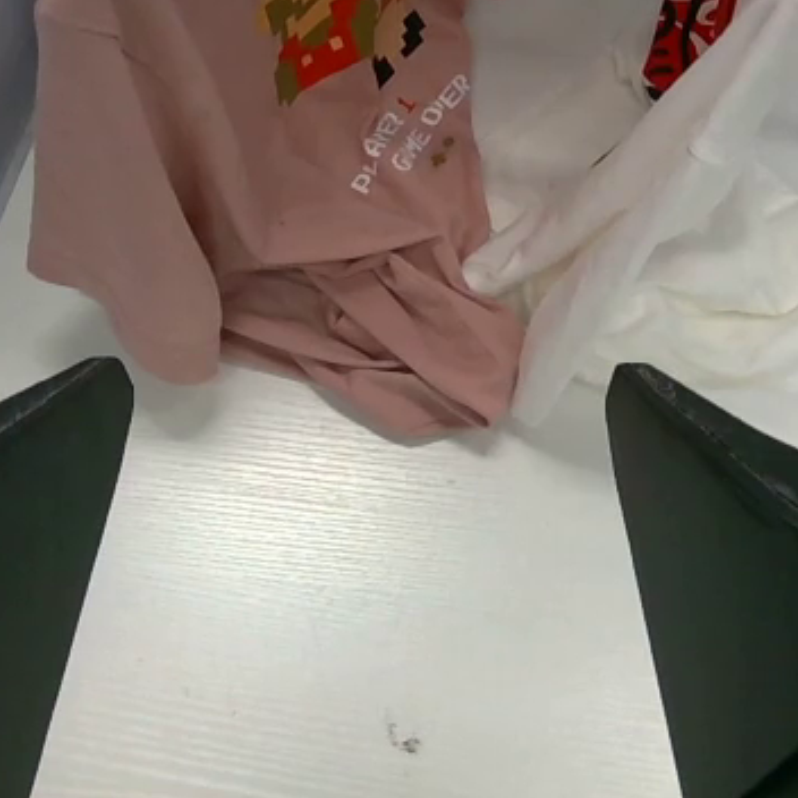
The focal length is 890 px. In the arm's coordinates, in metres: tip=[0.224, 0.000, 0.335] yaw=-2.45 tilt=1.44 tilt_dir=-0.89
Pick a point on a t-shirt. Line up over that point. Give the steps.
T-shirt: pixel (257, 166)
Going straight down, the gripper lands at: (335, 672)
Error right in the picture ~ -0.052 m
Error up in the picture ~ 0.230 m
Picture right, in the arm's axes = (cos(yaw), sin(yaw)) = (cos(-2.45), sin(-2.45)) = (-0.770, -0.638)
Picture up, in the arm's axes = (-sin(yaw), cos(yaw)) = (0.638, -0.770)
Move = error right * picture right + error up * picture up = -0.052 * (-0.770, -0.638) + 0.230 * (0.638, -0.770) = (0.187, -0.144) m
New position = tip + move = (0.224, 0.000) + (0.187, -0.144) = (0.411, -0.144) m
Length of the move = sqrt(0.187**2 + (-0.144)**2) = 0.236 m
Lined up before the move (within 0.02 m)? 0.236 >= 0.02, so no
